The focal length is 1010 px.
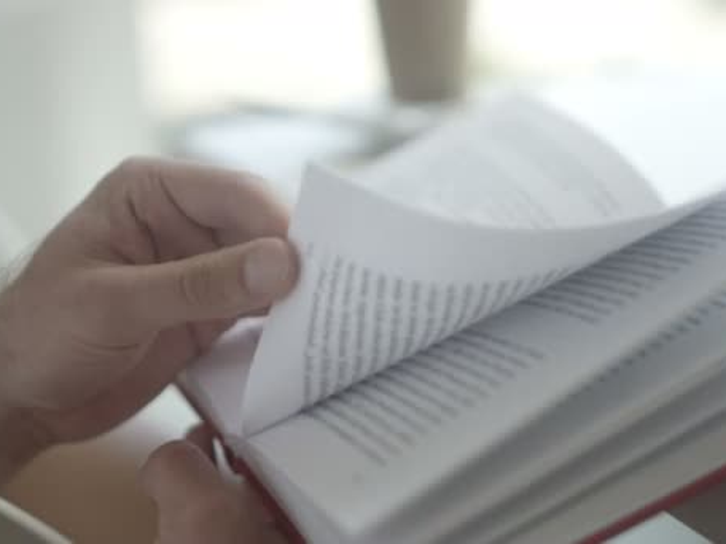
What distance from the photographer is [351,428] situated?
0.40 meters

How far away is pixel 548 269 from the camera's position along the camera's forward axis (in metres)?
0.40

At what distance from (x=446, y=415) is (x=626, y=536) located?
6.1 inches

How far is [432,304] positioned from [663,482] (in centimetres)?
11

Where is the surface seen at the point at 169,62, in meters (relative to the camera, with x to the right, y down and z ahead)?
(-0.50, -0.54, 2.64)

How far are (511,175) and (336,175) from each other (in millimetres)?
238

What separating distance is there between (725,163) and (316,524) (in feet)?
1.25

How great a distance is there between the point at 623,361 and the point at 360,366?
11 centimetres

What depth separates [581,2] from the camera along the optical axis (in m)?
2.46

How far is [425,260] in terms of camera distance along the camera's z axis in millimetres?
389

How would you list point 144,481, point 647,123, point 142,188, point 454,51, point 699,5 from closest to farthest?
point 144,481
point 142,188
point 647,123
point 454,51
point 699,5

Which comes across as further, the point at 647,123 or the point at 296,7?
the point at 296,7

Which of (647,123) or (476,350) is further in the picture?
(647,123)

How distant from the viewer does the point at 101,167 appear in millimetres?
1656

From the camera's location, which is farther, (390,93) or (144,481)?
(390,93)

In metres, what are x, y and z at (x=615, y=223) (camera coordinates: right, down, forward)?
(0.10, -0.02, 0.39)

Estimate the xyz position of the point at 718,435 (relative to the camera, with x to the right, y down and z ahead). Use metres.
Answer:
(0.14, 0.06, 0.38)

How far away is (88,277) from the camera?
479 mm

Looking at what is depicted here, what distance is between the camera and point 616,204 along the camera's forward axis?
539 millimetres

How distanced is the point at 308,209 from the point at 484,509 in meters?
0.13

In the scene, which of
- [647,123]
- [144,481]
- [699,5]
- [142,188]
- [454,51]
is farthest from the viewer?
[699,5]

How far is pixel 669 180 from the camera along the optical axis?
617 mm

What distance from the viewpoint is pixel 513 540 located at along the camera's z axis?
36 centimetres
